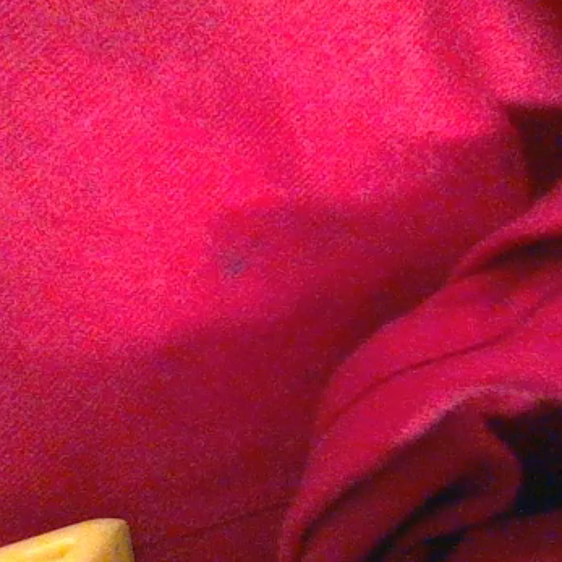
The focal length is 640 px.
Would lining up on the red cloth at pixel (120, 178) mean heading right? no
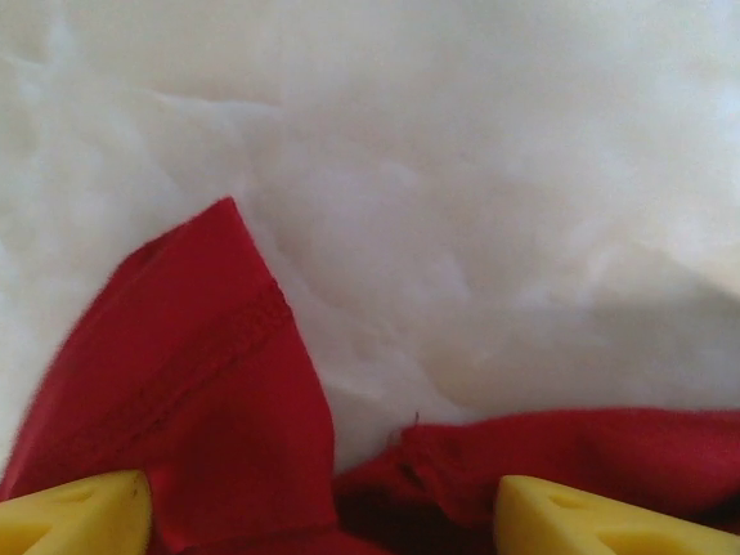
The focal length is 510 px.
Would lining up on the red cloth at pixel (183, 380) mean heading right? no
